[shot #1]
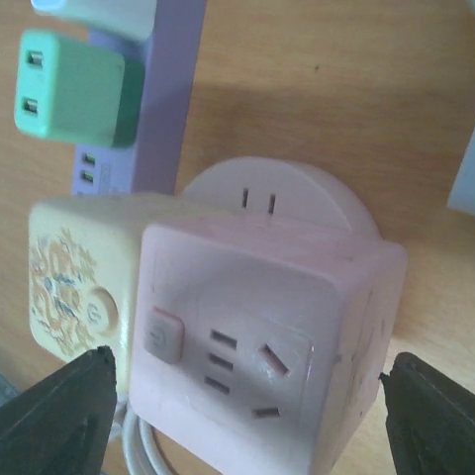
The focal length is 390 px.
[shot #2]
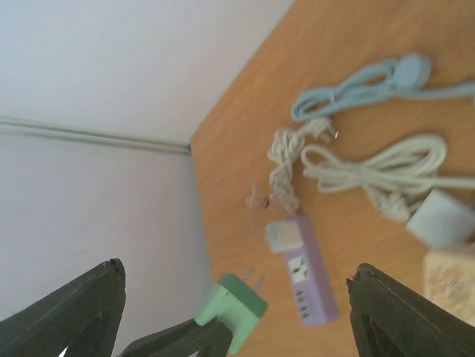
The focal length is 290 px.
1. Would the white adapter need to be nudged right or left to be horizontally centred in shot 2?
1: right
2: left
2
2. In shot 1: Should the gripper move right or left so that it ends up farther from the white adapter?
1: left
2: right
2
